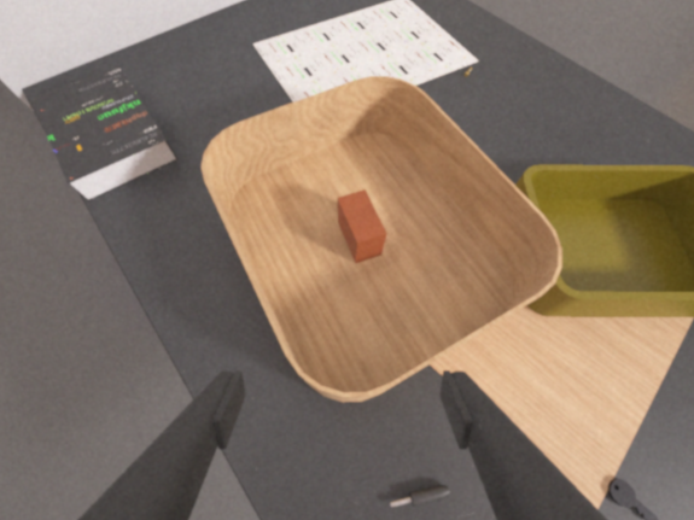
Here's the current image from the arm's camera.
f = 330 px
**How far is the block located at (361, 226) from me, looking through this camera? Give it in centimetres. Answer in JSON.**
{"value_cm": 32.5}

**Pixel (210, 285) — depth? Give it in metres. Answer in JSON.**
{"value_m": 0.349}

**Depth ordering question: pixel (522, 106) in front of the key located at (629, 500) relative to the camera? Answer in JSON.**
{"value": false}

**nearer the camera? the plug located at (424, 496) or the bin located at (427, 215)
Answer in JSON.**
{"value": "plug"}

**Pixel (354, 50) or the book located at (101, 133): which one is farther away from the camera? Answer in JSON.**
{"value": "pixel (354, 50)"}

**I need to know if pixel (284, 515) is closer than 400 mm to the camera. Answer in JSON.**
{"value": true}

